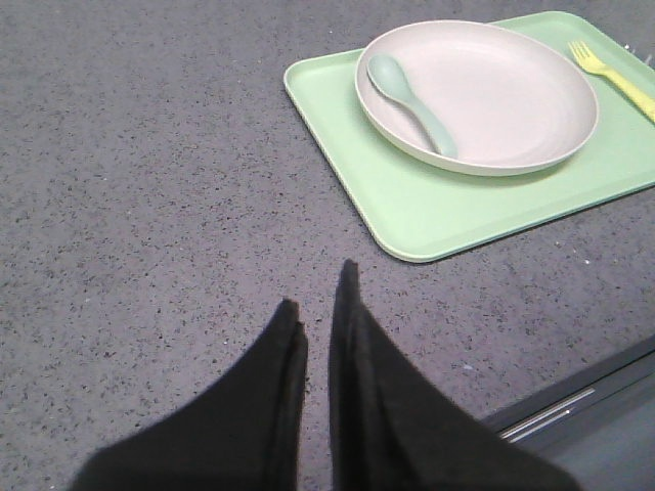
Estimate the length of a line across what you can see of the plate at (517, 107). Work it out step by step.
Actual size ≈ 22.1 cm
Edges: (355, 81), (598, 116)
Apparent size = √((598 − 355)² + (116 − 81)²) = 246 px
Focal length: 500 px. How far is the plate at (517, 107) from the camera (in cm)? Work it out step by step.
Distance from the camera = focal length × actual size / apparent size = 500 × 22.1 / 246 = 44.9 cm
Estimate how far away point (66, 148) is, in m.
0.440
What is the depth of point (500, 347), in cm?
33.6
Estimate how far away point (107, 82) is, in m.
0.503
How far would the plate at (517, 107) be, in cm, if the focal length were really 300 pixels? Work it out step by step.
Distance from the camera = focal length × actual size / apparent size = 300 × 22.1 / 246 = 27.0 cm
